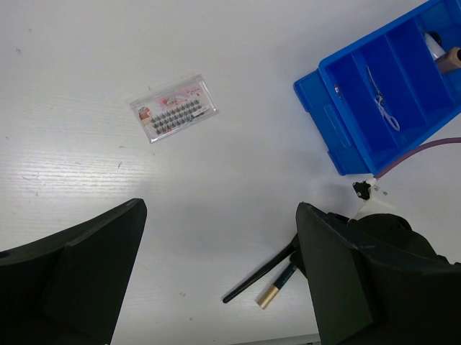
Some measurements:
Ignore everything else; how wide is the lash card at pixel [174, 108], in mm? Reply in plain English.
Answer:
The breadth of the lash card at pixel [174, 108] is about 67 mm.
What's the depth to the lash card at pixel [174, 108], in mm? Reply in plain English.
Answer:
The range from the camera to the lash card at pixel [174, 108] is 427 mm.
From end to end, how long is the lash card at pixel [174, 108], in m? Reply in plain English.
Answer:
Based on the photo, the length of the lash card at pixel [174, 108] is estimated at 0.115 m.
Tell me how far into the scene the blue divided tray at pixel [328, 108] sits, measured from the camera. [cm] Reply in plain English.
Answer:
The range from the camera to the blue divided tray at pixel [328, 108] is 43.8 cm.
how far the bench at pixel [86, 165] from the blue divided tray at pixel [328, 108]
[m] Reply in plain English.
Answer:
Straight-line distance, the bench at pixel [86, 165] to the blue divided tray at pixel [328, 108]: 0.365 m.
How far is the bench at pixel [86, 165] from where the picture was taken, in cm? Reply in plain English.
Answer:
The range from the camera to the bench at pixel [86, 165] is 38.8 cm.
